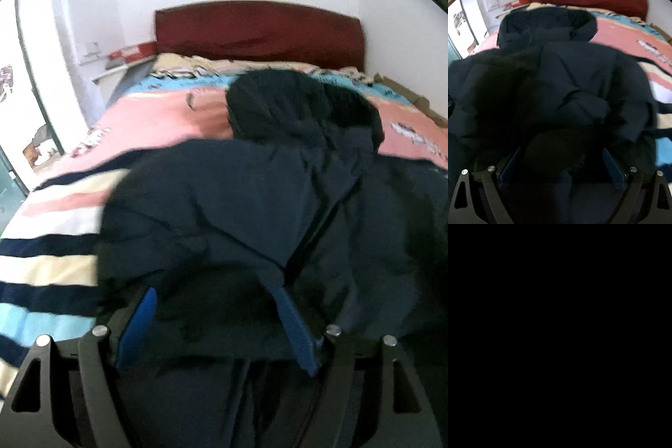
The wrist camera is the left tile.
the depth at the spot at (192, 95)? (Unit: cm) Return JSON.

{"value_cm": 60.9}

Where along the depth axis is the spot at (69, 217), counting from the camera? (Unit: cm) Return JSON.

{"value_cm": 26.2}

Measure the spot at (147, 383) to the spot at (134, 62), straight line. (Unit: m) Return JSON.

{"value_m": 1.406}

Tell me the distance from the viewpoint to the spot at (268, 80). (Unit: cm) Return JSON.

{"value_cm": 33.4}

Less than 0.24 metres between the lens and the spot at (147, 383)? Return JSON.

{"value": true}

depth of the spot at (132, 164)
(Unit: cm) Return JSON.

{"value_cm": 32.2}

